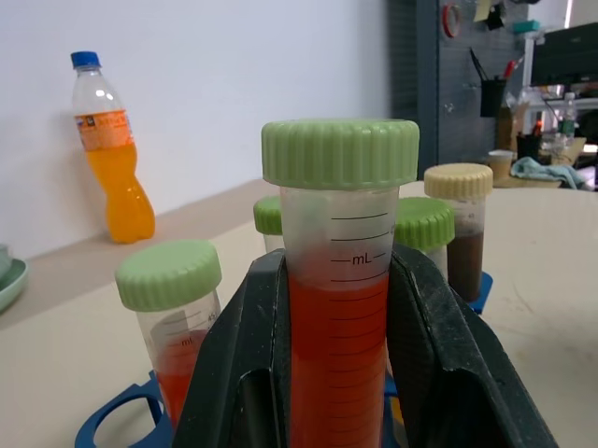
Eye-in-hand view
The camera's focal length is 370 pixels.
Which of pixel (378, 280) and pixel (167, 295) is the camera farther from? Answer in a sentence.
Pixel (167, 295) is more distant.
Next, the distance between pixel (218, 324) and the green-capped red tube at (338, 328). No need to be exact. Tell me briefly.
Roughly 3cm in a straight line.
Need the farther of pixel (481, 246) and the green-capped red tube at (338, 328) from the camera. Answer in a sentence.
Pixel (481, 246) is more distant.
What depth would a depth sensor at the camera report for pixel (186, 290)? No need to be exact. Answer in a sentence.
Its depth is about 12cm.
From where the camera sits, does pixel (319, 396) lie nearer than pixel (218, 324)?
no
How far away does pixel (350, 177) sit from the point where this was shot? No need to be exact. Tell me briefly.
Maybe 7cm.
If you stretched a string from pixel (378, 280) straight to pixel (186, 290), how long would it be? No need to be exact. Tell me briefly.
~7cm
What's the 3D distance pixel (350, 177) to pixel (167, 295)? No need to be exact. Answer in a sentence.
It comes to 8cm.
